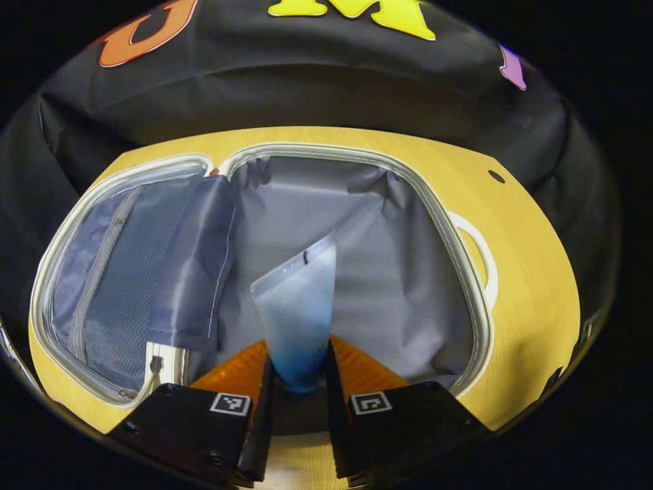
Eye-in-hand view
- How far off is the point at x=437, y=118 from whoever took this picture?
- 38.2 cm
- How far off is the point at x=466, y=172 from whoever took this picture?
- 37.6 cm
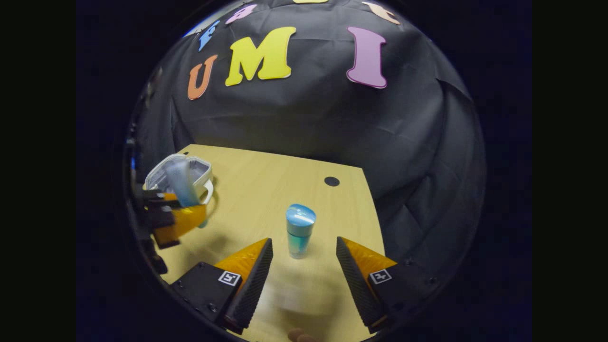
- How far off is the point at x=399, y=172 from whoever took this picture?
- 66.3 cm
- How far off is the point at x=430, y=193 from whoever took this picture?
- 62.0 cm
